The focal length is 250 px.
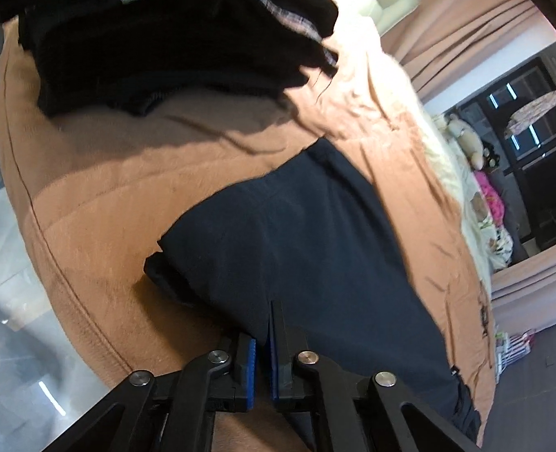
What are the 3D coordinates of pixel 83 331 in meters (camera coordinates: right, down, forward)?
(-0.089, 0.048, 0.082)

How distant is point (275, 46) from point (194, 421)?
215mm

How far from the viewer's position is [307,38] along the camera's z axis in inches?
5.86

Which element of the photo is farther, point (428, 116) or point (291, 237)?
point (428, 116)

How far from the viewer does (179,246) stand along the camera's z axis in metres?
0.10

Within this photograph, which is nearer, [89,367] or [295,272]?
[89,367]

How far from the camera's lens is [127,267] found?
0.11m

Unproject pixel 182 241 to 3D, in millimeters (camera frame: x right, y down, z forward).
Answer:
(-43, 6, 107)

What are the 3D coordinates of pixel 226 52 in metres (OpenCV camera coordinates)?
(-0.033, -0.121, 0.141)

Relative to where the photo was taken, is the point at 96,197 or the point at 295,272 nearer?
the point at 96,197

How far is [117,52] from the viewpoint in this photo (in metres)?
0.09

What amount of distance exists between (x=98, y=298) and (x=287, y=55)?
21.8cm

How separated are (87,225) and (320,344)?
0.15m

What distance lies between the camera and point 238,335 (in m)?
0.09

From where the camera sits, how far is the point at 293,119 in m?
0.28

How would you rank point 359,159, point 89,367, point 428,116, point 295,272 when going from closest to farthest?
point 89,367
point 295,272
point 359,159
point 428,116

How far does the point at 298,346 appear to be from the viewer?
0.08 metres

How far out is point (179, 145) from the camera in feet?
0.53

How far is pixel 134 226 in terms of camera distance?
0.12m

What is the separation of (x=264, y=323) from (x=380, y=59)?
889 millimetres

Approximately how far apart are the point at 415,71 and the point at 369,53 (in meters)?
0.87

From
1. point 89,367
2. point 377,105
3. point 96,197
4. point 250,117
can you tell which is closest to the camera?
point 89,367

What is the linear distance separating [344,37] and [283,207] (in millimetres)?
527
